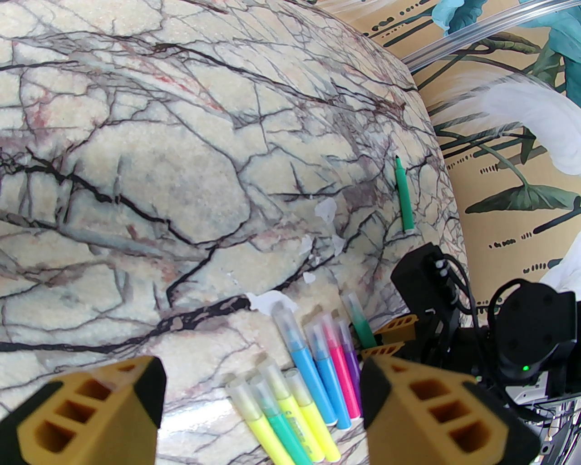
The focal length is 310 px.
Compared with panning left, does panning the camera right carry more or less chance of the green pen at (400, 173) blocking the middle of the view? More.
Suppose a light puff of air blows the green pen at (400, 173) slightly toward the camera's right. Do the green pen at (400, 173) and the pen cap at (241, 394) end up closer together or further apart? Further apart.
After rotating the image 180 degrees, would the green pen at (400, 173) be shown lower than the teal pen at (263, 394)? Yes.
